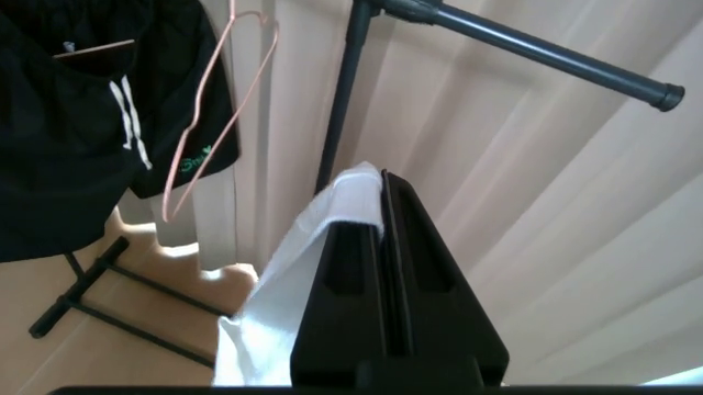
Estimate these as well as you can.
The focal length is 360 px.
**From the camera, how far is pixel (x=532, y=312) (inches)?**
40.5 inches

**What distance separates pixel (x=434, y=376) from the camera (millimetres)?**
61 millimetres

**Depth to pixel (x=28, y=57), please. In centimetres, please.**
46.5 centimetres

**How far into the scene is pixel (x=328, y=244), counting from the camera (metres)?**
0.100 metres

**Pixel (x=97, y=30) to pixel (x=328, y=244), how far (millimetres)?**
649 millimetres

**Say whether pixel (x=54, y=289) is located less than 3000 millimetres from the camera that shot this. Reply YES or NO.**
YES

